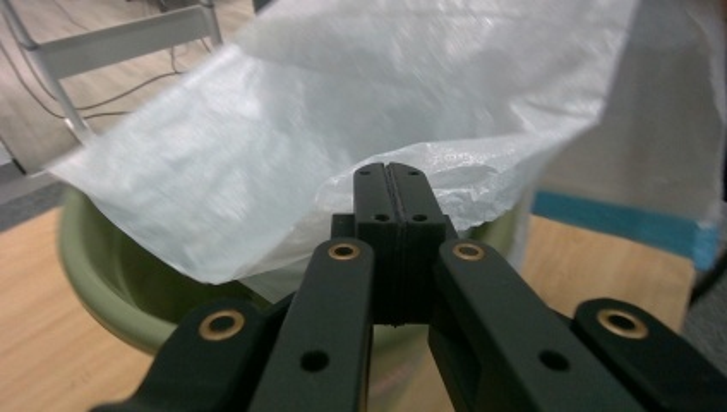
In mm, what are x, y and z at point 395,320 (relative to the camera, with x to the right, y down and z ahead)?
(8, 29, 95)

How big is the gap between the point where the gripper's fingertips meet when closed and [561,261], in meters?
0.355

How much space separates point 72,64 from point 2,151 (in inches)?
17.10

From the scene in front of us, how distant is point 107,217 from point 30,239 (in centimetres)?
33.6

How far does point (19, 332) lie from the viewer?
33.2 cm

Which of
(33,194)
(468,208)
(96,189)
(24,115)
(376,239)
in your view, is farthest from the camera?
(24,115)

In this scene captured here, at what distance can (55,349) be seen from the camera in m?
0.320

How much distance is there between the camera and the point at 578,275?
14.86 inches

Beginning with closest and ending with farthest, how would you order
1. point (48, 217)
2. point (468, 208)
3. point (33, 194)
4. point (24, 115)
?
1. point (468, 208)
2. point (48, 217)
3. point (33, 194)
4. point (24, 115)

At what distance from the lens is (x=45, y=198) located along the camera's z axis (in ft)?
4.534

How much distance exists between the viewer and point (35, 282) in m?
0.370

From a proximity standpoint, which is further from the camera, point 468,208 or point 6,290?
point 6,290

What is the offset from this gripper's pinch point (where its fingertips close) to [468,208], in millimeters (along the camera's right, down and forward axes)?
(34, 6, 27)

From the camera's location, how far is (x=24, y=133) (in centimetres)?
166.2

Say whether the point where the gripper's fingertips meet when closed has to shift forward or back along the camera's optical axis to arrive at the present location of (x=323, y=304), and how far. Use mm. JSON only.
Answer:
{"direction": "back", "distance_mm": 47}

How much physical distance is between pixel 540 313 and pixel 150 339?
11.3 cm

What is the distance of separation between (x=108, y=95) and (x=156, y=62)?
1.322 ft

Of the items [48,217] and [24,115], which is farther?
[24,115]

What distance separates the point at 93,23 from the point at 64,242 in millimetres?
3474

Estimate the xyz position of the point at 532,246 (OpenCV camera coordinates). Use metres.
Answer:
(0.185, 0.044, 0.406)

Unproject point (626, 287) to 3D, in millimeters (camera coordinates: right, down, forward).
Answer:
(262, 81, 367)

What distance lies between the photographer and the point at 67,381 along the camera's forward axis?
0.987ft

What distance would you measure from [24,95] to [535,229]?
8.258 ft

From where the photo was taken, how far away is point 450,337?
0.257 feet

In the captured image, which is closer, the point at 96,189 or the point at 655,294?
the point at 96,189

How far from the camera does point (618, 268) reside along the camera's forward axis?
383 mm

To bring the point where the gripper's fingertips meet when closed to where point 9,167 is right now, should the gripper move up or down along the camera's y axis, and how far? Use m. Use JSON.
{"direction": "up", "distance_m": 0.144}
